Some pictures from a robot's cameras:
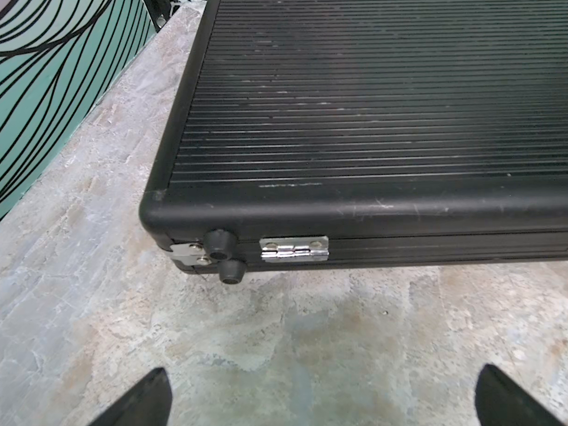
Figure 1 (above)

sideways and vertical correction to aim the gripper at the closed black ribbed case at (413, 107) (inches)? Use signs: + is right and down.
[2.0, -2.0]
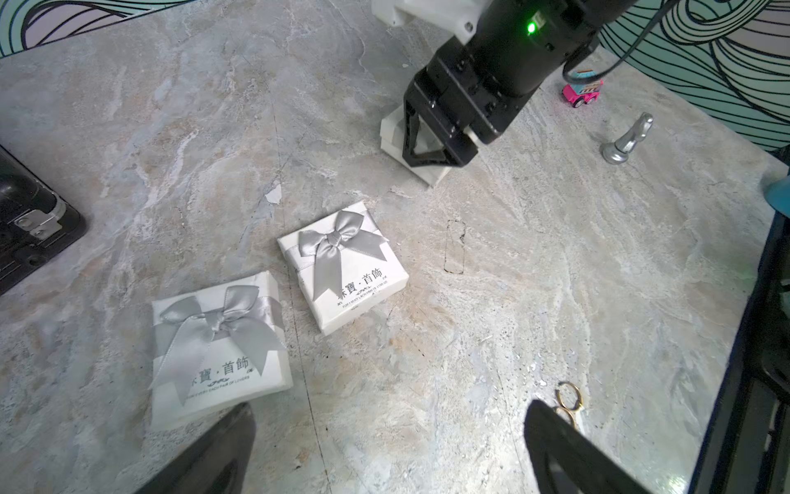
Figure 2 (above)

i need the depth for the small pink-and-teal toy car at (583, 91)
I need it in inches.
14.3
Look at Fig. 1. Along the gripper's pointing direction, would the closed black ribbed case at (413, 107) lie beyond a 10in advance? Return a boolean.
false
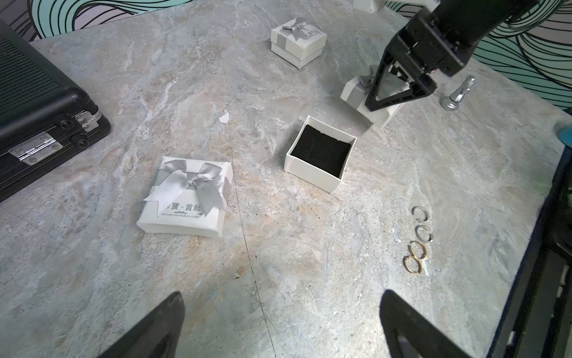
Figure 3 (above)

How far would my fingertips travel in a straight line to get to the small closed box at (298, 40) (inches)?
14.9
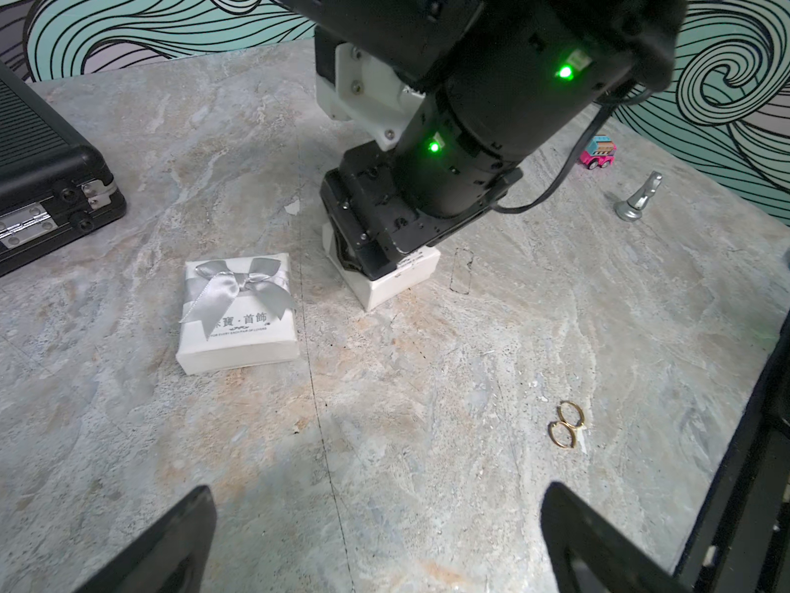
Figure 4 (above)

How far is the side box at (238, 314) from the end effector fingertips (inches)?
6.5
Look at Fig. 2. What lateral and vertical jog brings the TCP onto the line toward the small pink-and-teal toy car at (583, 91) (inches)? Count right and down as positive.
[10.0, -3.9]
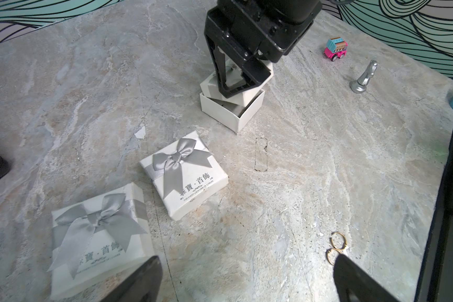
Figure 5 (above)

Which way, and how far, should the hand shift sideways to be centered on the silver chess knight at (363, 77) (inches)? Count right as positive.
8.7
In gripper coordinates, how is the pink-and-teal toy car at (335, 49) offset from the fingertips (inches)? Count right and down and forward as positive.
[7.2, -4.5, 14.4]
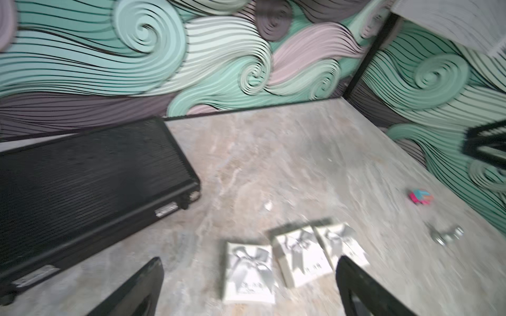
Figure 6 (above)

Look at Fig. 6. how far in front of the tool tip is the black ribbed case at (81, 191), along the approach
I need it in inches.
6.4
